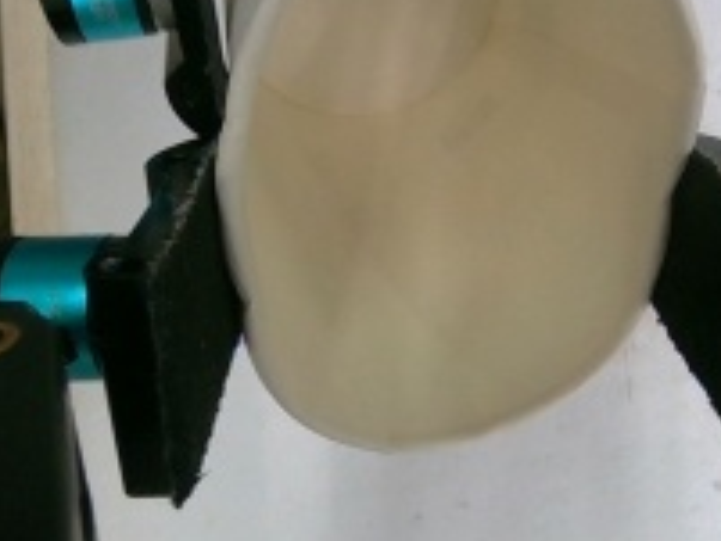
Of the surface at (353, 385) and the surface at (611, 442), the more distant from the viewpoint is the surface at (611, 442).
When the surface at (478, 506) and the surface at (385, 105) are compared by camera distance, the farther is the surface at (478, 506).
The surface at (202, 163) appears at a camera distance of 9.3 cm.
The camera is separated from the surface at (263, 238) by 10.1 cm.
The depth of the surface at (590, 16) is 10.4 cm.
